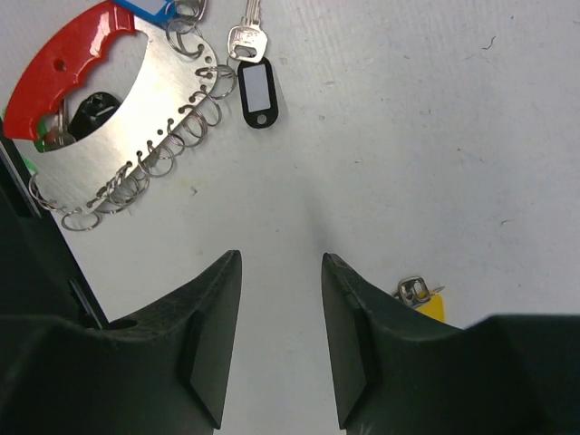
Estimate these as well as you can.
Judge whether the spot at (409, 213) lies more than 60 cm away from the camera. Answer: No
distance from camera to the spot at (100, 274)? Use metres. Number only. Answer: 0.273
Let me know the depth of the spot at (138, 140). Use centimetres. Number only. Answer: 23.4
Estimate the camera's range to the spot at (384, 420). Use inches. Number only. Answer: 2.7
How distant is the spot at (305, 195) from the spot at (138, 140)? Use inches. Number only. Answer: 4.7
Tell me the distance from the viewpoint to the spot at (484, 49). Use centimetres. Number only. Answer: 22.3
